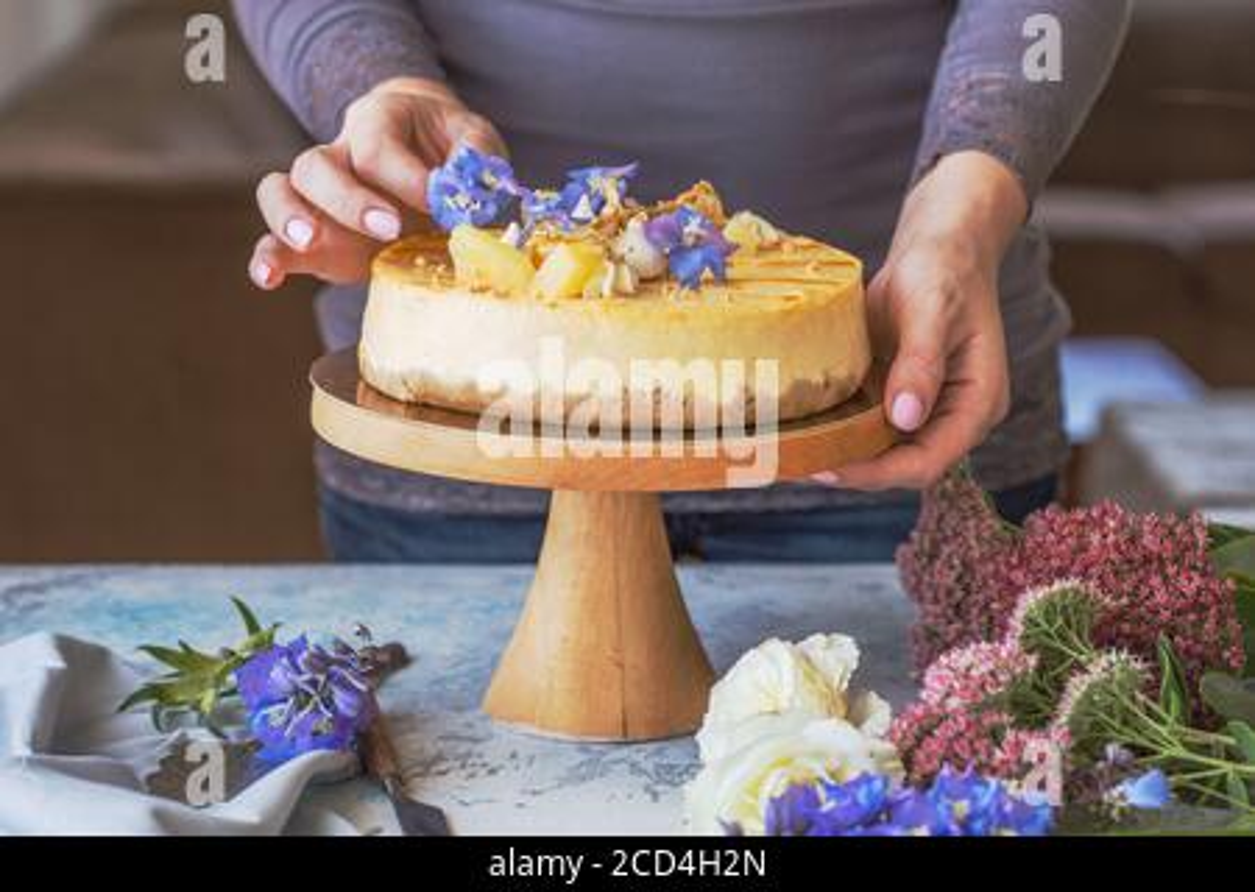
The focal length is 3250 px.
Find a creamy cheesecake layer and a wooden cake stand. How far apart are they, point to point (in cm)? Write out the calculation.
Creamy cheesecake layer: at (623, 341), depth ≈ 134.5 cm
Wooden cake stand: at (589, 550), depth ≈ 143.7 cm
Offset across the image ≈ 9.1 cm
Depth offset = 143.7 - 134.5 = 9.2 cm
Straight-line distance = sqrt(offset across the image^2 + depth offset^2) = sqrt(9.1^2 + 9.2^2) = 12.9 cm
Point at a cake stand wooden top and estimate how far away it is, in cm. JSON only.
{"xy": [573, 455], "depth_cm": 131.8}
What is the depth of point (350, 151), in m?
1.562
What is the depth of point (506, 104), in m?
1.773
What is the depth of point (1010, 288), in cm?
179.4
